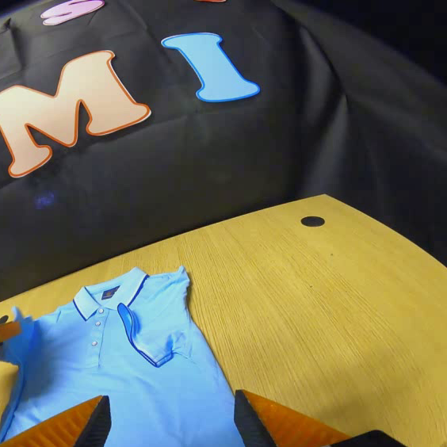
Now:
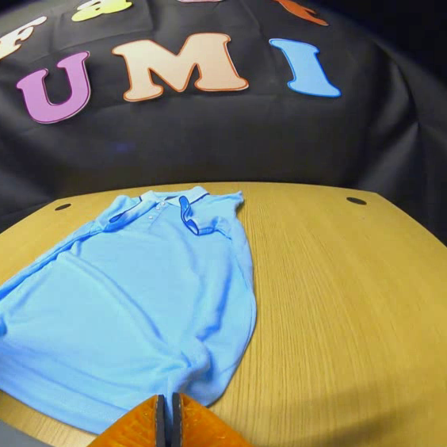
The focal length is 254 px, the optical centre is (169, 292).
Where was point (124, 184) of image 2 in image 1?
[54, 274]
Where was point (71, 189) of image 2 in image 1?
[4, 291]
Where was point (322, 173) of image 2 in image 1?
[264, 194]
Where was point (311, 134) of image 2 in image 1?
[240, 152]
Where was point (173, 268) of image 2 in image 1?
[154, 433]
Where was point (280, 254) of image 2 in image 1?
[265, 376]
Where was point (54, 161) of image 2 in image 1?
out of view
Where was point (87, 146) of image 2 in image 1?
out of view
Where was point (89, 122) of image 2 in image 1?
out of view
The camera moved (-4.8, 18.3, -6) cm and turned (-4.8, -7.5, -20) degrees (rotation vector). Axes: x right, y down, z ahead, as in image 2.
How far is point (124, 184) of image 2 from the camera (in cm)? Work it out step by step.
Match in image 1: (54, 274)
Lens distortion: too large to triangulate
Depth ≈ 73.9 cm
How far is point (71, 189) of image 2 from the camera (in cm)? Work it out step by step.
Match in image 1: (4, 291)
Lens distortion: too large to triangulate
Depth ≈ 77.3 cm
